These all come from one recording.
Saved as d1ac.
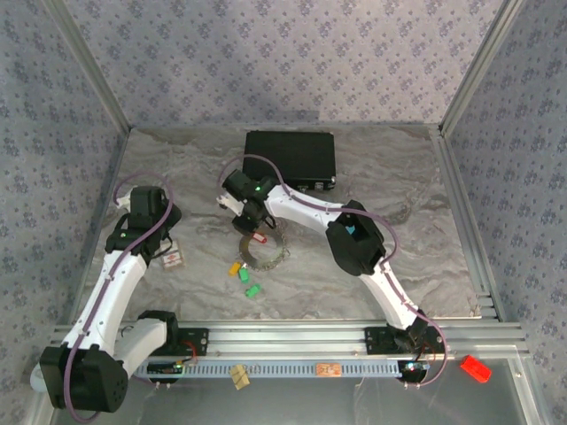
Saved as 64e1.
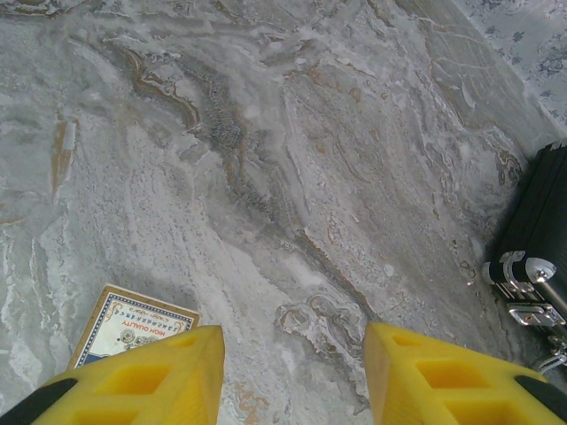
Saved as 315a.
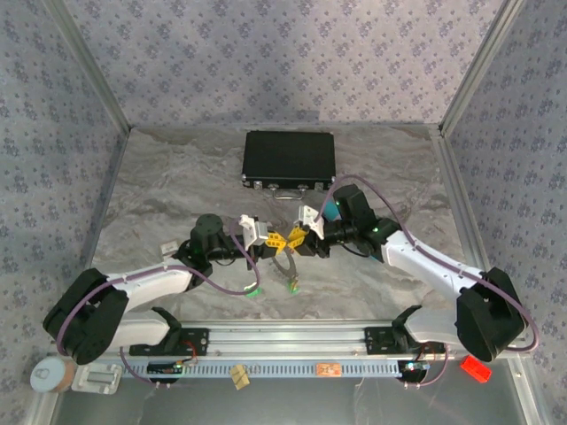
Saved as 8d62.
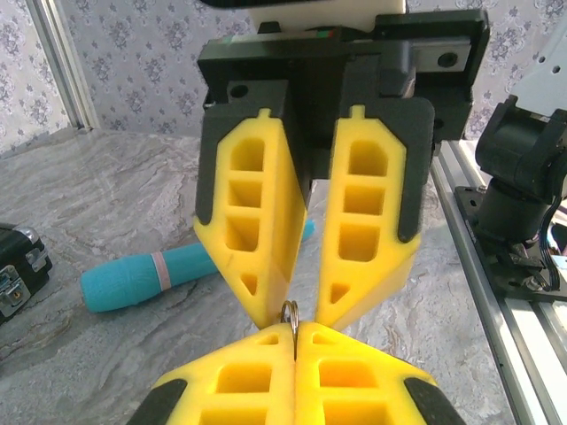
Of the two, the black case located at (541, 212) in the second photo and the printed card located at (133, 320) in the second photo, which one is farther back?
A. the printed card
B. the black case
B
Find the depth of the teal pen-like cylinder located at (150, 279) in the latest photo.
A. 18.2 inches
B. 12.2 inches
B
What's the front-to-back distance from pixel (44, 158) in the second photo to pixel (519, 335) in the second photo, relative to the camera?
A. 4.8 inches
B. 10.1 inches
A
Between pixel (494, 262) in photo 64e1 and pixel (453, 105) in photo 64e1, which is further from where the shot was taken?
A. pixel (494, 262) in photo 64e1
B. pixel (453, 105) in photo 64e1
B
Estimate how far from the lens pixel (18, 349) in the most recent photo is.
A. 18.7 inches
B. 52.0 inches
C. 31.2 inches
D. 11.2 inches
D
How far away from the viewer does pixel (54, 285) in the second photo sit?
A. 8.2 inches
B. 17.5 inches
A
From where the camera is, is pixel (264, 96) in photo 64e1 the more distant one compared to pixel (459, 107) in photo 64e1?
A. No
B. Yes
A
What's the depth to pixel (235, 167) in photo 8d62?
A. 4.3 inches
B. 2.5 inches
A
